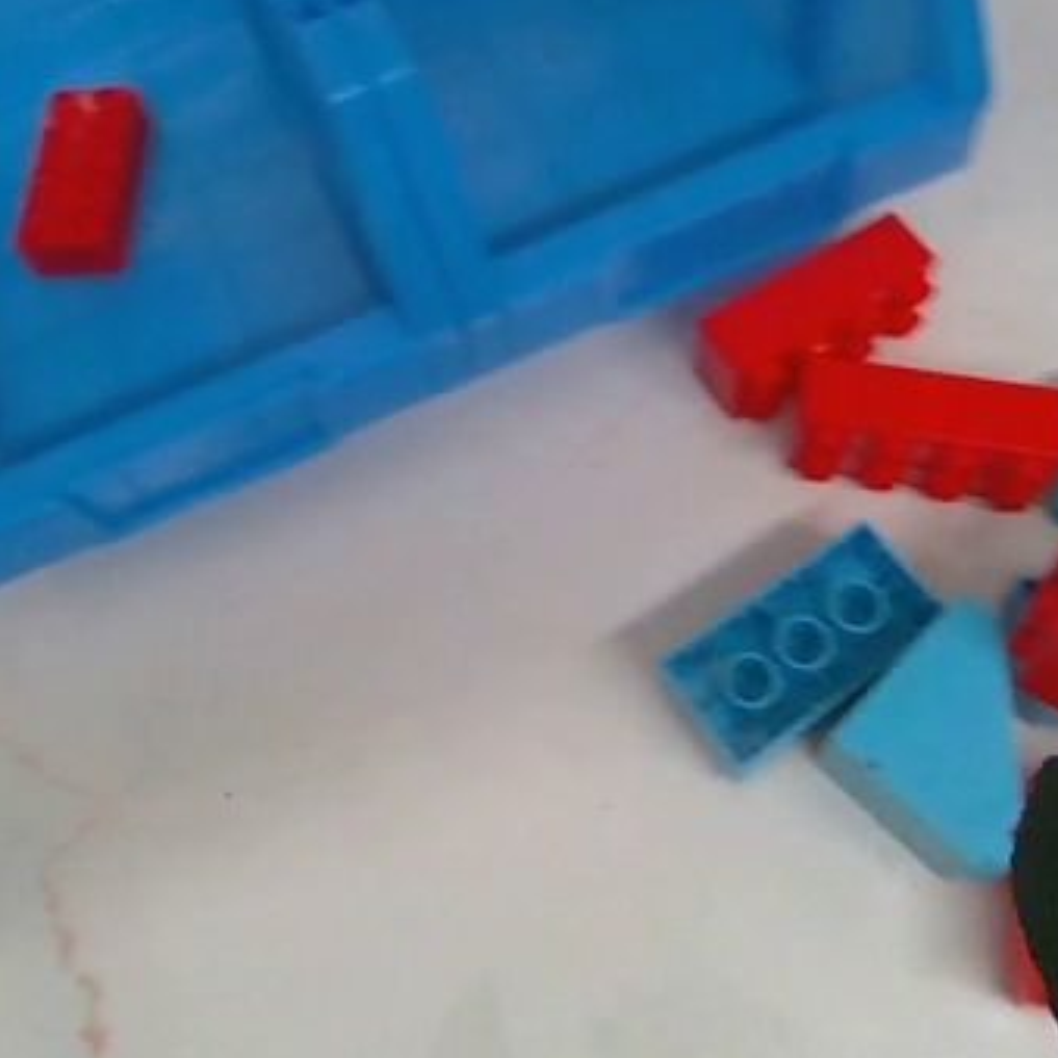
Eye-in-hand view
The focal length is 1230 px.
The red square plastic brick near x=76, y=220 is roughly 35 mm across.
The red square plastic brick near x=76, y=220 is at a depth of 394 mm.
